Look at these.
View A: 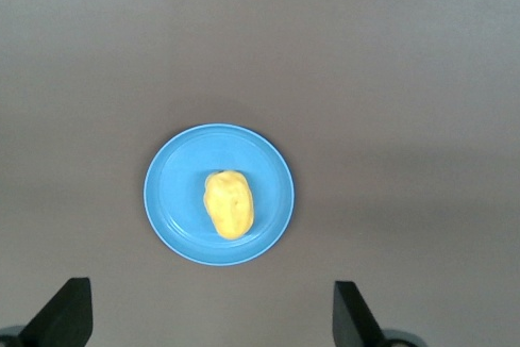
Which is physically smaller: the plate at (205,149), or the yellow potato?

the yellow potato

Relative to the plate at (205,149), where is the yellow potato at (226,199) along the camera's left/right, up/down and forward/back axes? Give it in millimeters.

right 29 millimetres, down 61 millimetres, back 35 millimetres

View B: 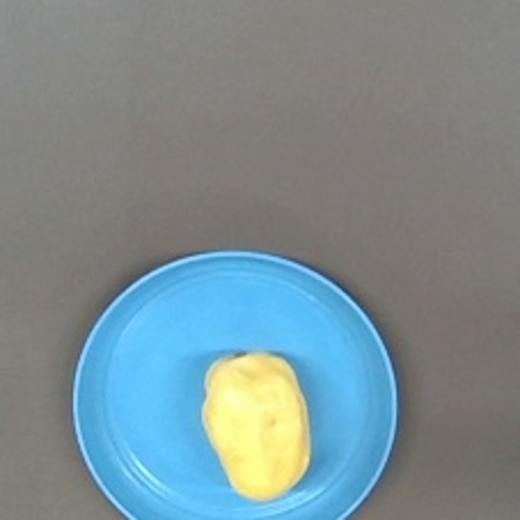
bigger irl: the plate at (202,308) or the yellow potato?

the plate

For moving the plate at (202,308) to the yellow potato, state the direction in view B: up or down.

down

